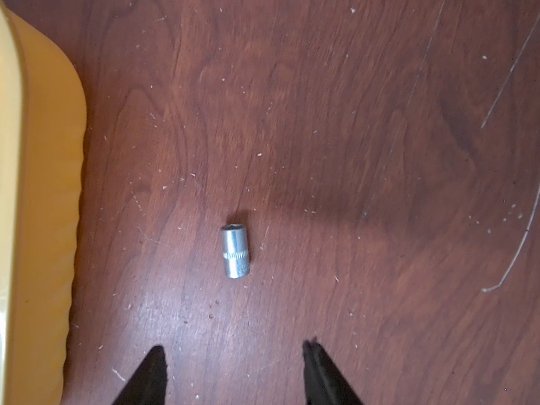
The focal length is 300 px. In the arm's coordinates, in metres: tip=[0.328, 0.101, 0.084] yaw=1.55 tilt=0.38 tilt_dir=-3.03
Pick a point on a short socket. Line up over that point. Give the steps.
Short socket: pixel (233, 234)
Going straight down, the gripper lands at: (249, 278)
Gap right in the image ≈ -0.008 m
Gap up in the image ≈ 0.026 m
Image right, in the arm's axes = (cos(yaw), sin(yaw)) = (cos(1.55), sin(1.55)) = (0.021, 1.000)
Image up, in the arm's axes = (-sin(yaw), cos(yaw)) = (-1.000, 0.021)
Move = gap right × image right + gap up × image up = -0.008 × (0.021, 1.000) + 0.026 × (-1.000, 0.021) = (-0.026, -0.007) m
New position = tip + move = (0.328, 0.101) + (-0.026, -0.007) = (0.302, 0.094) m
Length of the move = √((-0.026)² + (-0.007)²) = 0.027 m
Lined up before moving (within 0.02 m)? 0.027 ≥ 0.02, so no
